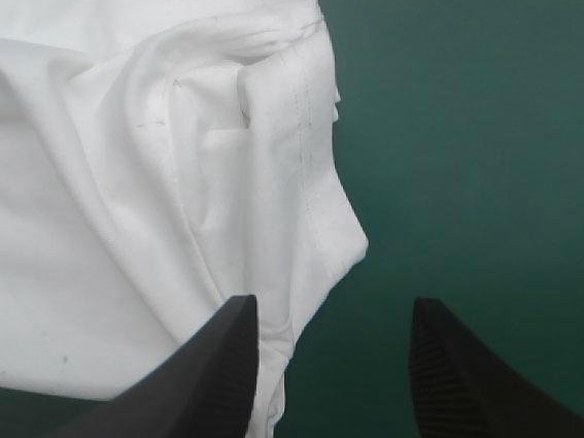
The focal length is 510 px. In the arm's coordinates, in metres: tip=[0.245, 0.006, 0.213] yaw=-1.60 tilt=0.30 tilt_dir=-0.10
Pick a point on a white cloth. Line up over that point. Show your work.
White cloth: pixel (170, 187)
Going straight down, the gripper lands at: (325, 251)
Gap right in the picture ≈ -0.068 m
Gap up in the picture ≈ 0.029 m
Picture right, in the arm's axes = (cos(yaw), sin(yaw)) = (cos(-1.60), sin(-1.60)) = (-0.029, -1.000)
Picture up, in the arm's axes = (-sin(yaw), cos(yaw)) = (1.000, -0.029)
Move = gap right × picture right + gap up × picture up = -0.068 × (-0.029, -1.000) + 0.029 × (1.000, -0.029) = (0.031, 0.067) m
Target = tip + move = (0.245, 0.006) + (0.031, 0.067) = (0.276, 0.073) m
Length of the move = √(0.031² + 0.067²) = 0.074 m
Lined up already (within 0.02 m)? 0.074 ≥ 0.02, so no
